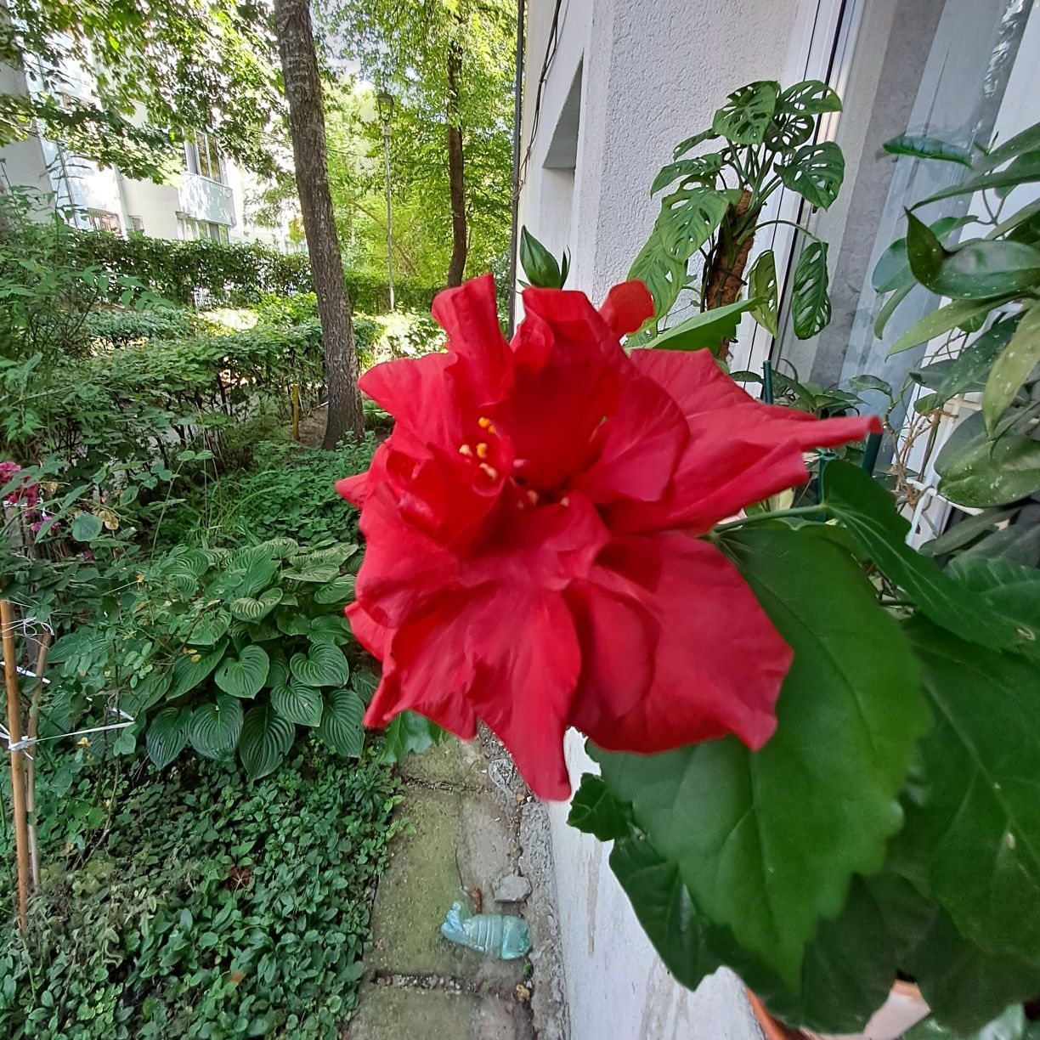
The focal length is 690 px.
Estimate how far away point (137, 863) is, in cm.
158.3
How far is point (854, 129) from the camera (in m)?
1.046
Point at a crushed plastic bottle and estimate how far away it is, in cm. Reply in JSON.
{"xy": [487, 932], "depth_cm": 156.1}
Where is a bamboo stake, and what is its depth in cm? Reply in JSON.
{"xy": [33, 760], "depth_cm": 149.1}
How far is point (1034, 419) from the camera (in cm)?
62.6
